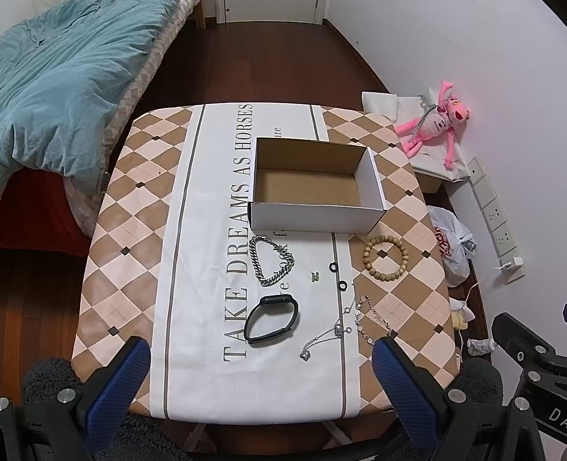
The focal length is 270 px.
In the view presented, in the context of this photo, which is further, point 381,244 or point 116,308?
point 381,244

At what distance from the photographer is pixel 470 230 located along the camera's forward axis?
84.3 centimetres

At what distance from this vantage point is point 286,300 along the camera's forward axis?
0.32m

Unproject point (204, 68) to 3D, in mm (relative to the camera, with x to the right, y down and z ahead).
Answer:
(-458, -1022, 1409)

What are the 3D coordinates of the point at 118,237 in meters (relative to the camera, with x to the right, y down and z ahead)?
(-0.253, 0.006, 0.362)

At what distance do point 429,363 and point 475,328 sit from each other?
675 mm

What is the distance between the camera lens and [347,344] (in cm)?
32.4

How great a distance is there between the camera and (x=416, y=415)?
2.62 inches

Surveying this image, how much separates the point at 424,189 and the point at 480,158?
0.27 meters

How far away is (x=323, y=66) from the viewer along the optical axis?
1.52 m

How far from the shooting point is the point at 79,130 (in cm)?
36.7

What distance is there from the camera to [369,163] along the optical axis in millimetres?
389

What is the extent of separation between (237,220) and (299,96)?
1159mm

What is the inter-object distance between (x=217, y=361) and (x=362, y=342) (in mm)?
190

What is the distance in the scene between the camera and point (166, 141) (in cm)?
46.5

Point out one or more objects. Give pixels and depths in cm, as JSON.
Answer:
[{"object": "box", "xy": [313, 216], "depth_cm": 35.8}]

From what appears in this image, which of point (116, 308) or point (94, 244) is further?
point (94, 244)

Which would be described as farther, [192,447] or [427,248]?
[192,447]
